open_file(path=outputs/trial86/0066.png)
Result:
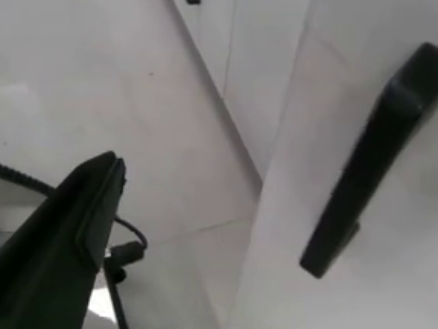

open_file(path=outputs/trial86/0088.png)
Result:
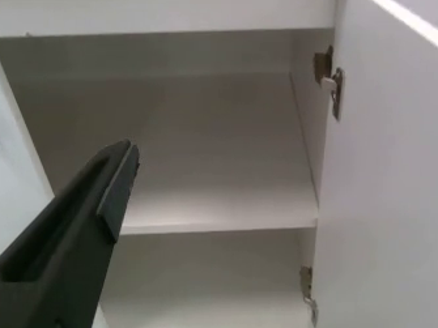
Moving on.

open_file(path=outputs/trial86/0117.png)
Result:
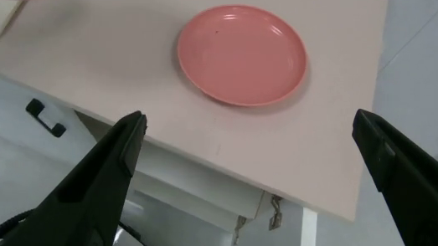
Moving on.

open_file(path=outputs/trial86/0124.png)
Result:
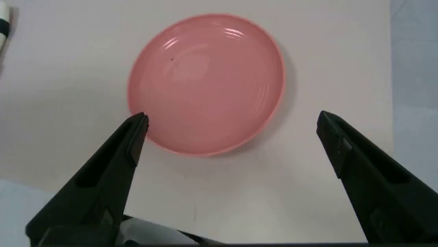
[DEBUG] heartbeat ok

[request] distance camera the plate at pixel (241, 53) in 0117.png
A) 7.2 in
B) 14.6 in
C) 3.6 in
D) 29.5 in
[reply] B
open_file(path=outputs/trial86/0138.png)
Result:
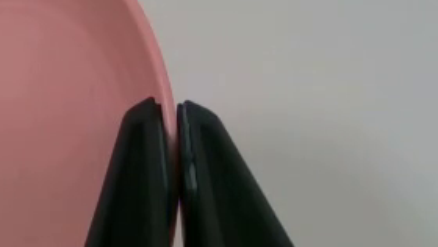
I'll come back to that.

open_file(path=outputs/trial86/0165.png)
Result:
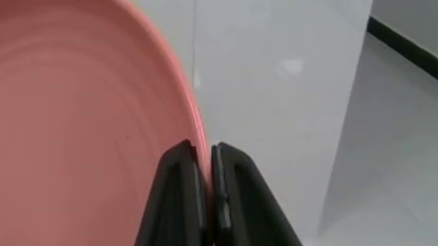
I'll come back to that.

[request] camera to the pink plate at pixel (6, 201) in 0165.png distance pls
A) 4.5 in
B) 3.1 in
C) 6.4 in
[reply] C
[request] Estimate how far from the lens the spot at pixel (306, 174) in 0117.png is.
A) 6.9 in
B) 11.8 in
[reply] B
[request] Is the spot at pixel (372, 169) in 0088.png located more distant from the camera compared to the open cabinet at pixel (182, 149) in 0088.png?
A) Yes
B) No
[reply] B
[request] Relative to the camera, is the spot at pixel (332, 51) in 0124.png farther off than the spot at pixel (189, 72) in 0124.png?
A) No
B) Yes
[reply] A
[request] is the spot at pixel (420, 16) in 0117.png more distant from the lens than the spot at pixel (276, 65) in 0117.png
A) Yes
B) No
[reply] A
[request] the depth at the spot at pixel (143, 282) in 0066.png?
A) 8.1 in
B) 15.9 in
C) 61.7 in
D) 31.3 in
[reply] D
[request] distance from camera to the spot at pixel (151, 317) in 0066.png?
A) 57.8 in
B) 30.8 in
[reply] B
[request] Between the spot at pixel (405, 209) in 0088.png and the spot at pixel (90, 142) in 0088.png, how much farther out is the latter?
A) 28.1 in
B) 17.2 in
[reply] B
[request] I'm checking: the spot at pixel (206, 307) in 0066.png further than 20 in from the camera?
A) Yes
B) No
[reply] A
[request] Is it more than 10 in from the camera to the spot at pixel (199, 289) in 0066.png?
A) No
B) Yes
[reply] B
